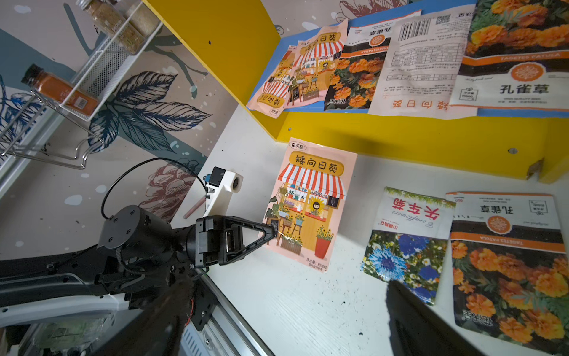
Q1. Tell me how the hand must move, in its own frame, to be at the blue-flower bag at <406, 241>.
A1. 19.5 centimeters right, 14.6 centimeters down and 18.6 centimeters forward

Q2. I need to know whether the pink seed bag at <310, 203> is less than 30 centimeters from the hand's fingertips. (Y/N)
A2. Y

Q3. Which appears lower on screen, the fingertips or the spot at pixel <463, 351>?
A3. the spot at pixel <463, 351>

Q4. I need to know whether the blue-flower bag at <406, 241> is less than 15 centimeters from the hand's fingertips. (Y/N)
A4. N

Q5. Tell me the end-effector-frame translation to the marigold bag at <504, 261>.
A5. 28.7 centimeters right, 12.4 centimeters down and 12.7 centimeters forward

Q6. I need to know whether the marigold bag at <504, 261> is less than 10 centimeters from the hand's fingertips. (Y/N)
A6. N

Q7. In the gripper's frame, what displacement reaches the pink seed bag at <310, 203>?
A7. 3.6 centimeters right, 8.4 centimeters down and 19.3 centimeters forward

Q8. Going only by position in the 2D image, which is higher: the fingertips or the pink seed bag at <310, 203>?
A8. the pink seed bag at <310, 203>

